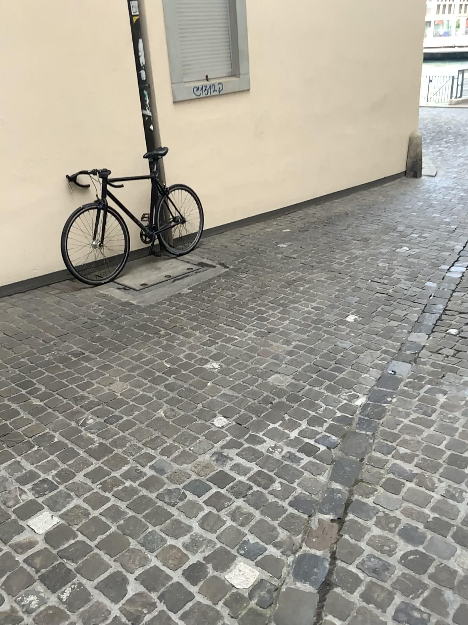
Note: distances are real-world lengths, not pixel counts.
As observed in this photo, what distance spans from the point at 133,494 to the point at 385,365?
5.50ft

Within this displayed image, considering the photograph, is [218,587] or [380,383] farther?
[380,383]

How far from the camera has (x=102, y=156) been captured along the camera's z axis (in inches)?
186

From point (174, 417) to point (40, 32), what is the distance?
3.11m

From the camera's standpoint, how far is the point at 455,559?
1863mm

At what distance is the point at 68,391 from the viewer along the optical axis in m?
2.98

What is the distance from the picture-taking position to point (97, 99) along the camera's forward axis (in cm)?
455

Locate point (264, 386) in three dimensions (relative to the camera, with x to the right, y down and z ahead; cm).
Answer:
(17, 40, 302)

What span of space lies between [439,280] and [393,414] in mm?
2115

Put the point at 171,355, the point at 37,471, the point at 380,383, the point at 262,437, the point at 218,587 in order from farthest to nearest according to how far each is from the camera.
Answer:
1. the point at 171,355
2. the point at 380,383
3. the point at 262,437
4. the point at 37,471
5. the point at 218,587

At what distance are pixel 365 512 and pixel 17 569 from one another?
1258mm

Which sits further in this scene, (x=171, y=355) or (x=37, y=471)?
(x=171, y=355)

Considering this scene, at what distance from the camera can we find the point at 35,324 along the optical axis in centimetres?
384

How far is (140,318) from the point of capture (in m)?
3.92

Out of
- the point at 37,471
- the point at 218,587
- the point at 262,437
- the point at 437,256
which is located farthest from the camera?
the point at 437,256

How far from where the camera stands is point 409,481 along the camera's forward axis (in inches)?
88.2

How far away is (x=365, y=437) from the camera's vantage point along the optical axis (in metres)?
2.54

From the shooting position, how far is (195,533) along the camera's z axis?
2.02m

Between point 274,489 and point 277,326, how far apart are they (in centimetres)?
163

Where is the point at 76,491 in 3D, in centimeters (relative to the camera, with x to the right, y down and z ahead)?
(-64, 72, 223)

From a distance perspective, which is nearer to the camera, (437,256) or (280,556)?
(280,556)

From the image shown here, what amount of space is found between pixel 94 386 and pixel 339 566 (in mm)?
1685

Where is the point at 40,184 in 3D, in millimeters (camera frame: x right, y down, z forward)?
(-1533, -1011, 4336)
